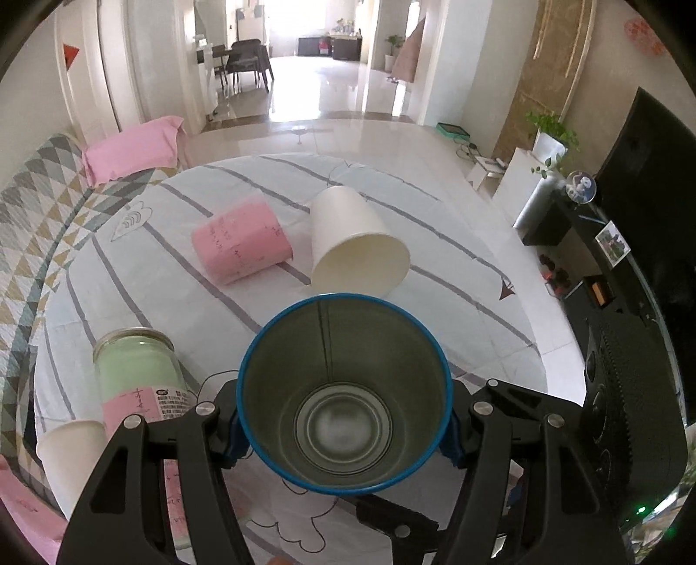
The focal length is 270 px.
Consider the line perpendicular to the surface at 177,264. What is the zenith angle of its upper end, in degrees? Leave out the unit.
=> 0
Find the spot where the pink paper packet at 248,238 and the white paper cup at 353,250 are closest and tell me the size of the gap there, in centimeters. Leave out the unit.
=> 1.9
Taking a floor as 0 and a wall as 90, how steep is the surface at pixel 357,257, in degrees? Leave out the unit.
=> 86
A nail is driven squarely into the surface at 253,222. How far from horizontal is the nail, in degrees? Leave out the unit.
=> 63
